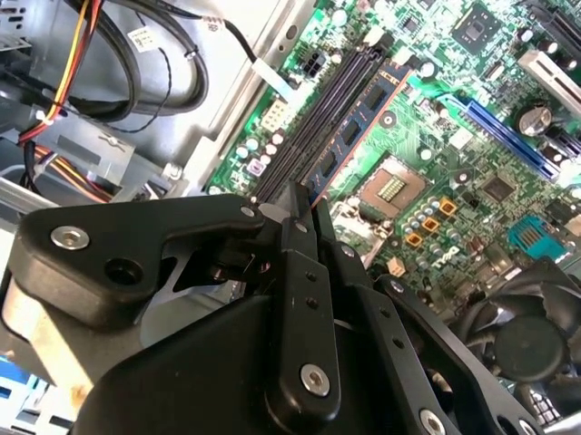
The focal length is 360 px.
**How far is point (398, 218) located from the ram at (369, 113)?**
0.152 meters.

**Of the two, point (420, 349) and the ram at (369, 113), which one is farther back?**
The ram at (369, 113).

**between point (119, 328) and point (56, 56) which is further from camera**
Point (56, 56).

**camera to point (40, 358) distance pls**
0.067 meters.

